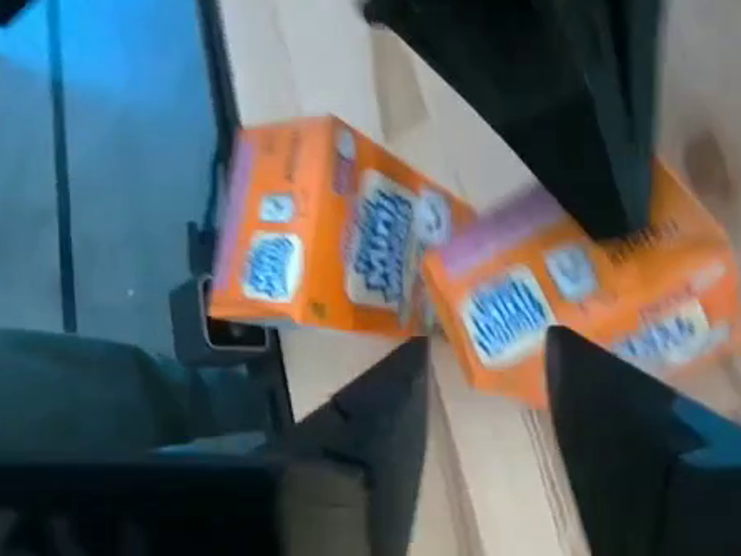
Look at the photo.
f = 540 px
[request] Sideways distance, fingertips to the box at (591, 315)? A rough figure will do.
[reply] 1in to the right
